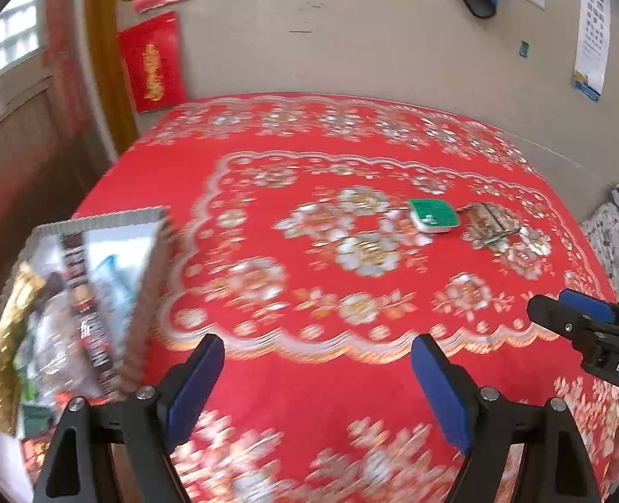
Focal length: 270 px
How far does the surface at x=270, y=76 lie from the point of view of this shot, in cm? 53.2 cm
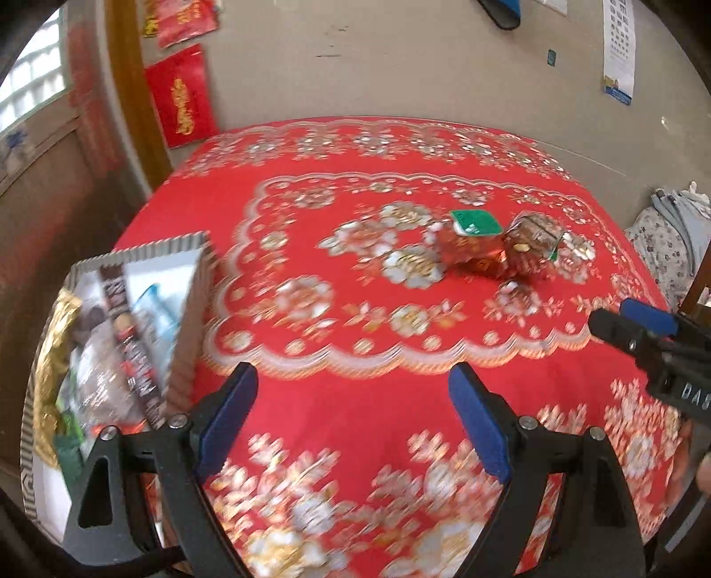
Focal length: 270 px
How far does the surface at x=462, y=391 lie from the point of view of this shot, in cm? 9.7 cm
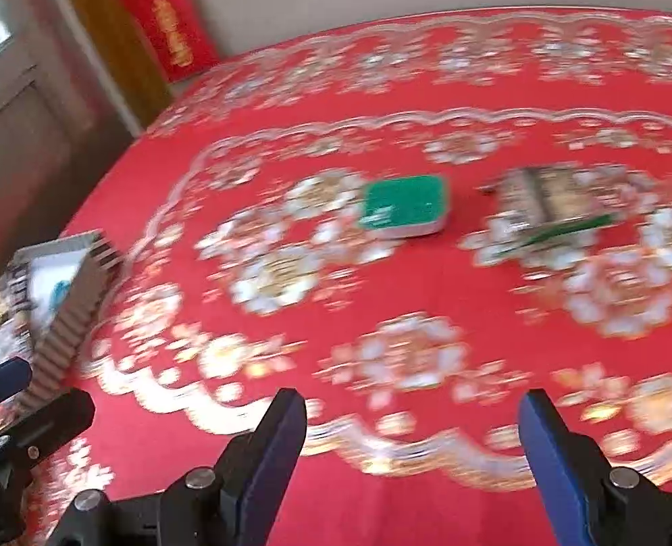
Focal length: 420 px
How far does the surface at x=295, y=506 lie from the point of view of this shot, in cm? 17.2 cm
